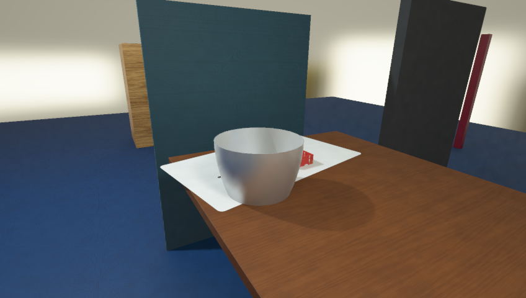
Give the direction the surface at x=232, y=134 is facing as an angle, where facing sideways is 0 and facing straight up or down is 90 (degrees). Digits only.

2

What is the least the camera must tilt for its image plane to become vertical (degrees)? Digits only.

19

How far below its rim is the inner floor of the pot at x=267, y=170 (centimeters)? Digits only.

14.3

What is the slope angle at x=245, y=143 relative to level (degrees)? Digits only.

82

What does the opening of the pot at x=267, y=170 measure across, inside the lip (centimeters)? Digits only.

23.3

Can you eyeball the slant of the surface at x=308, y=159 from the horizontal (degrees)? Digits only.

90

